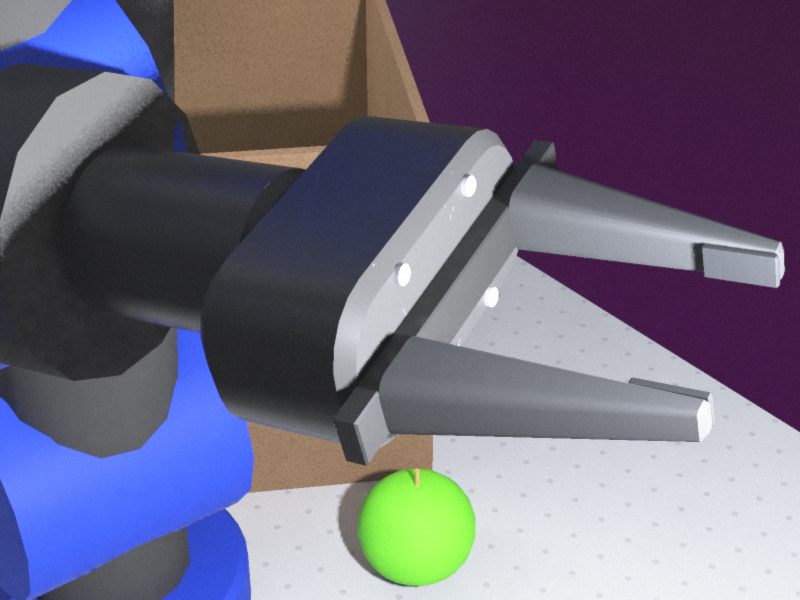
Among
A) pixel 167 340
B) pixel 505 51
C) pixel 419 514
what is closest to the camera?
pixel 167 340

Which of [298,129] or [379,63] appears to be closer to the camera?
[379,63]

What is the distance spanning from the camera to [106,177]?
358 millimetres

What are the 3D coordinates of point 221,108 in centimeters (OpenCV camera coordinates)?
(-12.2, -13.1, 97.2)

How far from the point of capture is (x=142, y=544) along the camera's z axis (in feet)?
2.241

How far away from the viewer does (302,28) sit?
94.9 cm

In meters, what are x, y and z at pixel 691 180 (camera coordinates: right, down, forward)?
(0.648, -0.266, 3.150)

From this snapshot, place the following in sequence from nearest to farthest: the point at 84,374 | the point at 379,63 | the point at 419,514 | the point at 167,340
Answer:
the point at 84,374 < the point at 167,340 < the point at 419,514 < the point at 379,63

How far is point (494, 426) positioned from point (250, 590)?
48.5cm

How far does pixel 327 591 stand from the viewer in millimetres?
764

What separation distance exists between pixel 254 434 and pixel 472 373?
20.70 inches

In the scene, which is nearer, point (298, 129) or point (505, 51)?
point (298, 129)

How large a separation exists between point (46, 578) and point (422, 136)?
1.250ft

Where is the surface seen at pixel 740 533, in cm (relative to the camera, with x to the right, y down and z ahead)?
(19.3, 13.2, 80.2)

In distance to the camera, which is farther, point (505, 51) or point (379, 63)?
point (505, 51)

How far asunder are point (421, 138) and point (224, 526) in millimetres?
454

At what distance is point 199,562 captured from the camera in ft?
2.404

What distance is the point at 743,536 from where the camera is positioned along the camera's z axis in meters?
0.800

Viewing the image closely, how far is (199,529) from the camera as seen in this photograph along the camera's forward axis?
2.473ft

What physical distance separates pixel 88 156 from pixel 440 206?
0.333 feet

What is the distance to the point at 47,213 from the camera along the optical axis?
0.358 meters

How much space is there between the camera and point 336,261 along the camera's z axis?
1.016 ft
